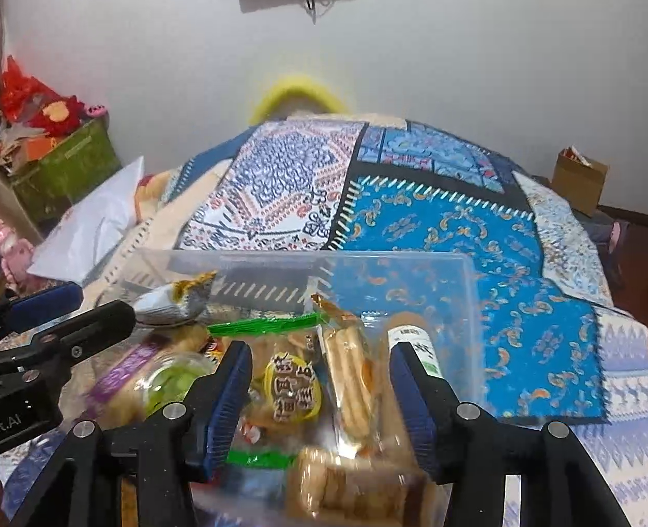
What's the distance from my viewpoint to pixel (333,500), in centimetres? About 11.6 cm
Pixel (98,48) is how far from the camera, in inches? About 36.8 in
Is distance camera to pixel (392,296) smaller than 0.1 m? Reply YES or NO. NO
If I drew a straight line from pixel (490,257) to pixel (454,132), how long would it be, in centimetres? About 101.4 cm
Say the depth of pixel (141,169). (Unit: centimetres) About 71.8 cm
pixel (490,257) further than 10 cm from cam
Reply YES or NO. YES
